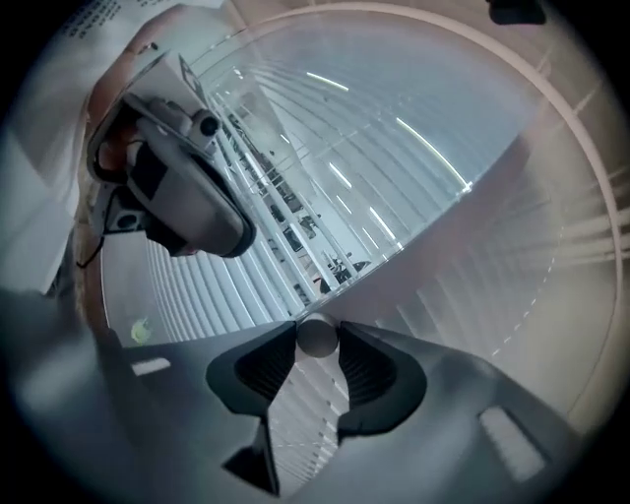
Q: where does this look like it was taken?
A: it looks like it's indoors, right by a window with slatted blinds.
Q: How far back from the lens is the point at (x=317, y=337)? Round it. Don't use digits.
A: ten centimetres
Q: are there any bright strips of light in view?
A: yes, there are several bright strips of light.
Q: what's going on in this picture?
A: it's a fisheye view from a gripper with dark jaws in front of slatted window blinds, with a grey and white device off to the left and a room with bright strip lights showing through the slats.
